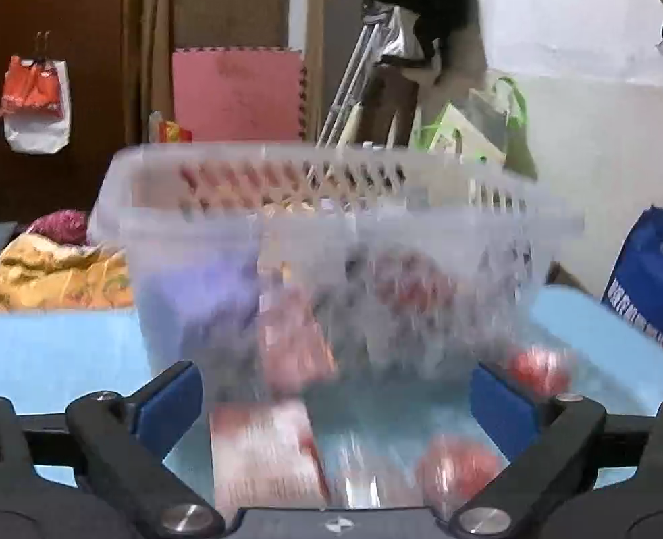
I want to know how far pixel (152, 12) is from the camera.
2.251 m
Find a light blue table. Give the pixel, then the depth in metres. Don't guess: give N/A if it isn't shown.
(51, 350), 0.319 m
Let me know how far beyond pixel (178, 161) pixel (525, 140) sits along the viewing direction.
0.759 m
